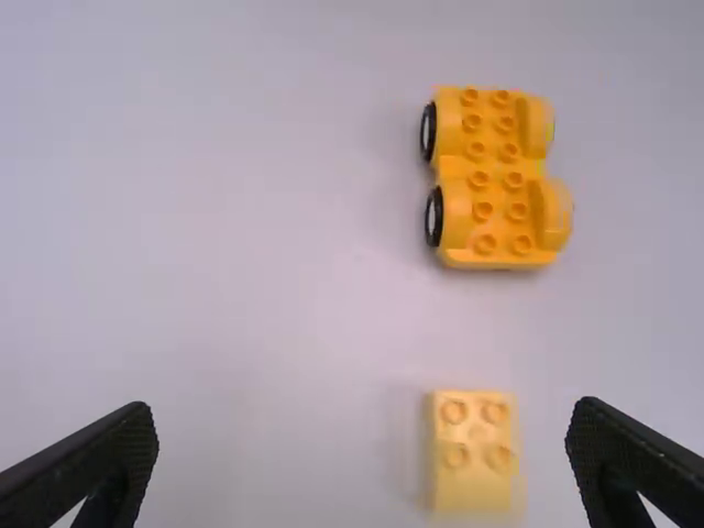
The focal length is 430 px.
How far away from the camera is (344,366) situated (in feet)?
0.62

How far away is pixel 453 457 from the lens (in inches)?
6.32

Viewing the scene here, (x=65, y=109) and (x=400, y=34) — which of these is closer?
(x=65, y=109)

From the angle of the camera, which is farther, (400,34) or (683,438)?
(400,34)

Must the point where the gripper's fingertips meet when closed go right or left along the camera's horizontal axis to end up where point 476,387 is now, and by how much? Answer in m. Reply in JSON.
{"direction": "right", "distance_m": 0.051}

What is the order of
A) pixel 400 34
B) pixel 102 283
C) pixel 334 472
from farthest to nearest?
pixel 400 34, pixel 102 283, pixel 334 472

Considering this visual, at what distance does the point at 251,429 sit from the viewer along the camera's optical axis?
18.0cm

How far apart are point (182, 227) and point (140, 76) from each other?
9.9 centimetres

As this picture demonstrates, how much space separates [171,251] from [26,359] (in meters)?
0.07

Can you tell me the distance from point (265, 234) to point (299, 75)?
100mm

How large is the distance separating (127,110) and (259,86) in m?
0.07

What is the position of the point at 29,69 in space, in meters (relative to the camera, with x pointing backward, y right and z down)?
(-0.237, -0.185, -0.111)

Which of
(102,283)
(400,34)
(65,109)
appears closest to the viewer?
(102,283)

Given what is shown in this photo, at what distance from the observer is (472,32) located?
26.1cm

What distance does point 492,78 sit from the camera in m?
0.25

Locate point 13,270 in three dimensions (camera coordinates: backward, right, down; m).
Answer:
(-0.199, -0.163, 0.001)

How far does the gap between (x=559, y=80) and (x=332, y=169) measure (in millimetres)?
147

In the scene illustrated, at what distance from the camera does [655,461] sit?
2.68 inches

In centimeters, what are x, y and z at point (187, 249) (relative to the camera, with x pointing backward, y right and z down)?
(-20.6, -8.4, -0.9)

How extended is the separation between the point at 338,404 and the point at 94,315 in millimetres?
118

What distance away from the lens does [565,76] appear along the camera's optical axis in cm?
25.2

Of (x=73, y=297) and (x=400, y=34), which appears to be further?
(x=400, y=34)

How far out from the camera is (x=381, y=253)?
20.9cm

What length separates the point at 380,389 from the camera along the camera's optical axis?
0.616 ft

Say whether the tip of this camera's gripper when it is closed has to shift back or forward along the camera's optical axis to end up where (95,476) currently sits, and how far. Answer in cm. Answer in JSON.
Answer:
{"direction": "back", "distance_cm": 2.1}

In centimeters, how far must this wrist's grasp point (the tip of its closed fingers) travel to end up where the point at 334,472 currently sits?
9.6

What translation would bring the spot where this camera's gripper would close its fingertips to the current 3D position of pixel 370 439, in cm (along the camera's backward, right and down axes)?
(-8.6, 0.3, 3.8)
